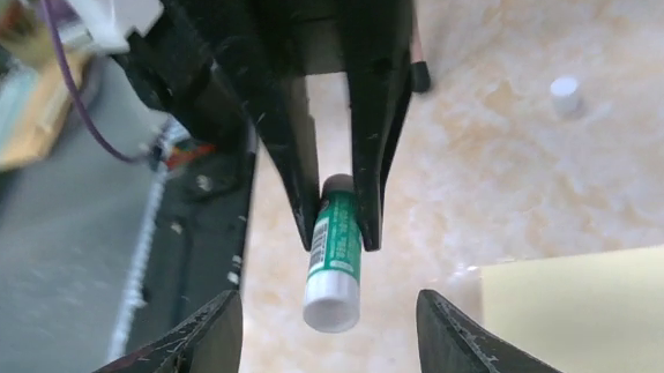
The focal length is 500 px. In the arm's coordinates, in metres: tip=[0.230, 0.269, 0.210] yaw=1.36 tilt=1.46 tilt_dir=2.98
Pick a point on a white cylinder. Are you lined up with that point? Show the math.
White cylinder: pixel (330, 305)
Spot straight below the gripper: (358, 331)
Gap right in the image ≈ -0.007 m
Gap up in the image ≈ 0.007 m
Image right, in the arm's axes = (cos(yaw), sin(yaw)) = (cos(1.36), sin(1.36)) = (0.209, 0.978)
Image up, in the arm's axes = (-sin(yaw), cos(yaw)) = (-0.978, 0.209)
Move = gap right * image right + gap up * image up = -0.007 * (0.209, 0.978) + 0.007 * (-0.978, 0.209) = (-0.008, -0.005) m
New position = tip + move = (0.230, 0.269) + (-0.008, -0.005) = (0.222, 0.264) m
Distance to move = sqrt((-0.008)^2 + (-0.005)^2) = 0.009 m
Lined up (within 0.02 m)? 0.009 < 0.02, so yes
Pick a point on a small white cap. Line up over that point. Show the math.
Small white cap: pixel (565, 88)
Spot straight below the gripper: (358, 331)
Gap right in the image ≈ 0.115 m
Gap up in the image ≈ 0.232 m
Image right, in the arm's axes = (cos(yaw), sin(yaw)) = (cos(1.36), sin(1.36)) = (0.209, 0.978)
Image up, in the arm's axes = (-sin(yaw), cos(yaw)) = (-0.978, 0.209)
Move = gap right * image right + gap up * image up = 0.115 * (0.209, 0.978) + 0.232 * (-0.978, 0.209) = (-0.203, 0.161) m
New position = tip + move = (0.230, 0.269) + (-0.203, 0.161) = (0.027, 0.430) m
Distance to move = sqrt((-0.203)^2 + 0.161^2) = 0.259 m
Lined up before moving (within 0.02 m)? 0.259 >= 0.02, so no
